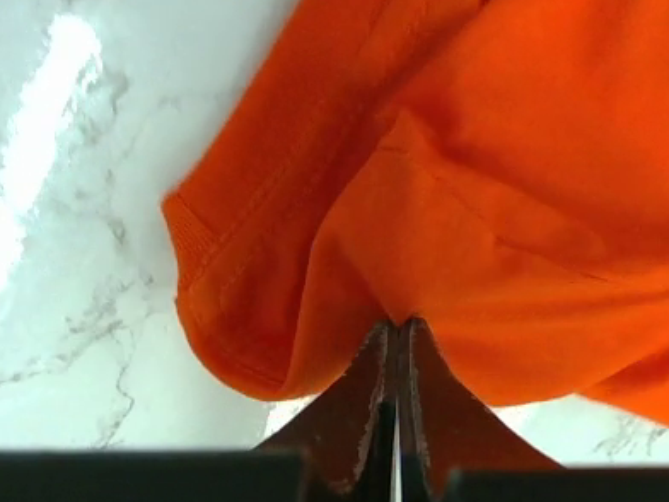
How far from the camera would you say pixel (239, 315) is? About 17.7 cm
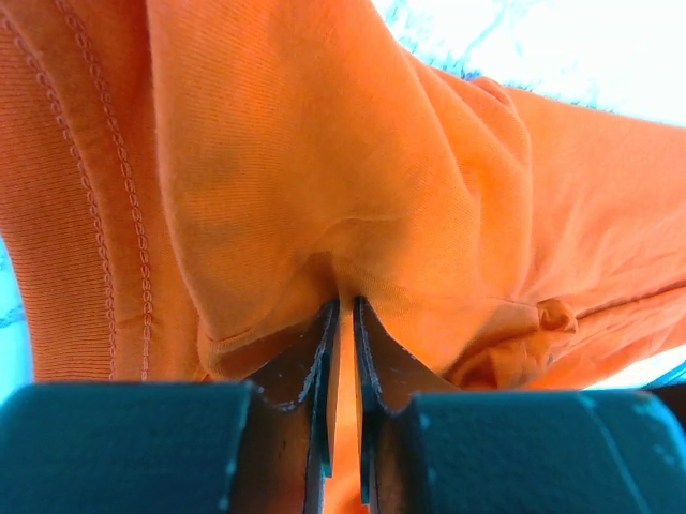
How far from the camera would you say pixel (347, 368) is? About 15.5 cm
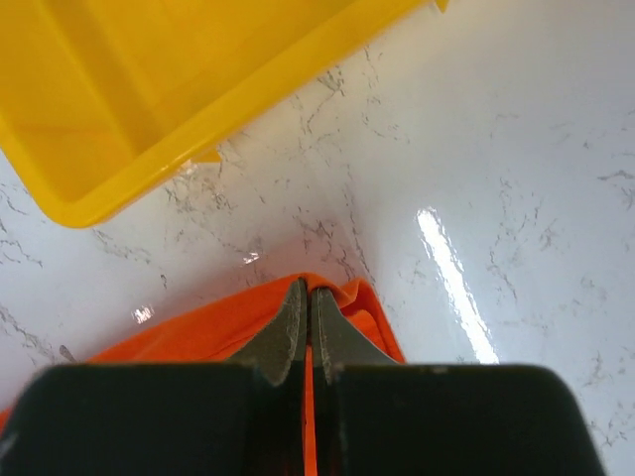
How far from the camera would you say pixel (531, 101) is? About 18.0 cm
